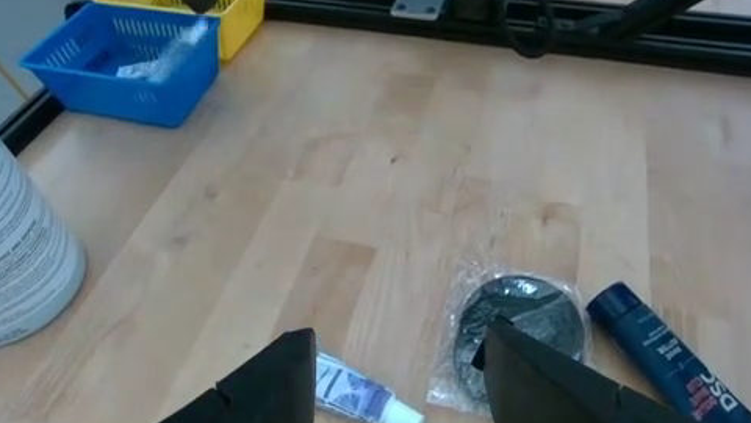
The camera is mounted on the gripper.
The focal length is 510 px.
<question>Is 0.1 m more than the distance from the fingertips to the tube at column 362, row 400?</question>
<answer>nope</answer>
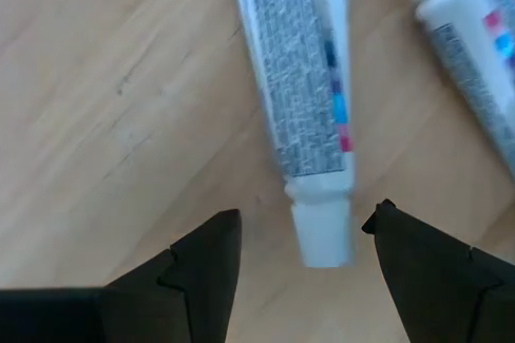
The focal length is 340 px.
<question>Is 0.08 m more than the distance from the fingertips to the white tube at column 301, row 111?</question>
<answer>yep</answer>
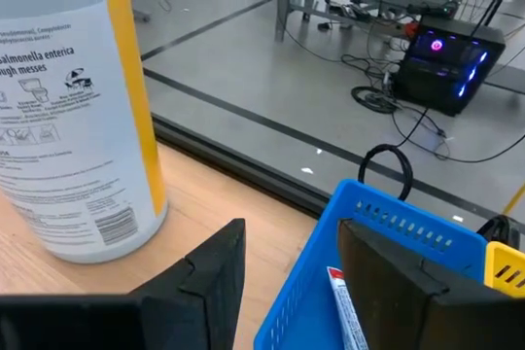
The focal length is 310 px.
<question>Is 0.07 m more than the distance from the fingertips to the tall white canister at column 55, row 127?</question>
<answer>nope</answer>
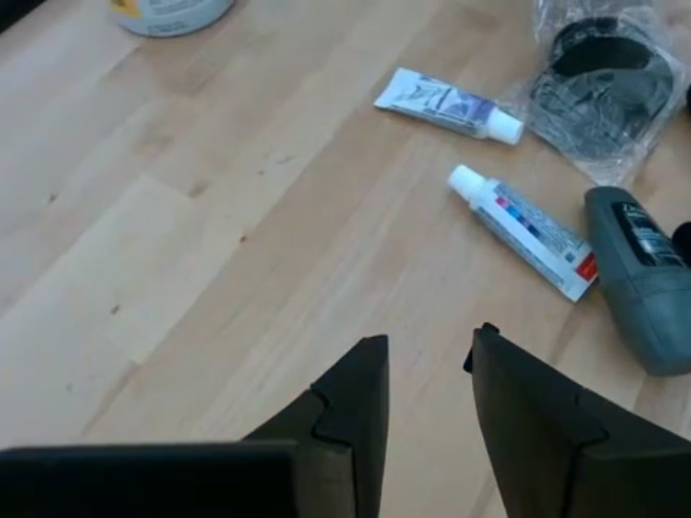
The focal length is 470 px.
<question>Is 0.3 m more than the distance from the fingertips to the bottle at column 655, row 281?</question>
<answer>yep</answer>
